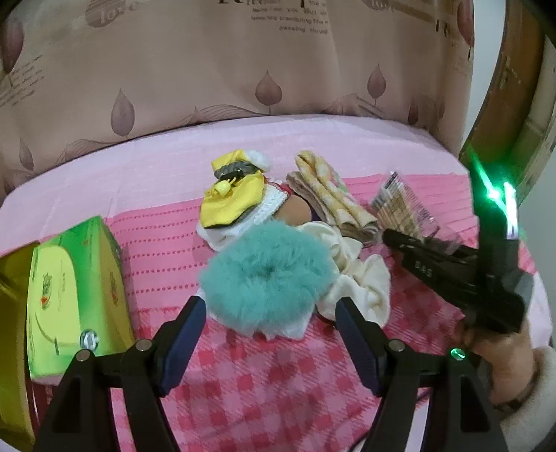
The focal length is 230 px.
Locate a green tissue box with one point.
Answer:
[74, 289]

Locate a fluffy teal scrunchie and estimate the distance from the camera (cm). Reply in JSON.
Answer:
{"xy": [266, 274], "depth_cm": 14.0}

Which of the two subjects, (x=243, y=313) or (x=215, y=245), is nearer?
(x=243, y=313)

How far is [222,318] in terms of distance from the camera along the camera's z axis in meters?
0.128

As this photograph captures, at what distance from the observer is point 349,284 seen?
0.154 metres

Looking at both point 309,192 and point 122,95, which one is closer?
point 309,192

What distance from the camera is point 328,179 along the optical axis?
236 millimetres

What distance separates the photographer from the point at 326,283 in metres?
0.141

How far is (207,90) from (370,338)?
42.7cm

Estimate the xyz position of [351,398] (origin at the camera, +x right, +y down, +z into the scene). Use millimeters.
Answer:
(60, 136, 135)

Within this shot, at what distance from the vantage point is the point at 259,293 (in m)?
0.132

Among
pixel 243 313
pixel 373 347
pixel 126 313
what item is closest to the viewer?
pixel 373 347

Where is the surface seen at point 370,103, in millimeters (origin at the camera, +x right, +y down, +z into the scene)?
(227, -302, 466)

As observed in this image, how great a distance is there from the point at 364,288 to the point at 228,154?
0.165 meters

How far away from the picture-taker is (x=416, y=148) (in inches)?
16.94

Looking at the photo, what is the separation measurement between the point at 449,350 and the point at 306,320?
16.8 centimetres

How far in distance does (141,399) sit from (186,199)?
0.249m

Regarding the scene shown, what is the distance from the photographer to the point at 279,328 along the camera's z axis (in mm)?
144

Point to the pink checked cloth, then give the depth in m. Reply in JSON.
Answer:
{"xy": [274, 382], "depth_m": 0.144}

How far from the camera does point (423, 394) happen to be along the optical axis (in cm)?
13.2

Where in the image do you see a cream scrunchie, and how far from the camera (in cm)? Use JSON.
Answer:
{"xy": [366, 282], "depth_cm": 16.0}
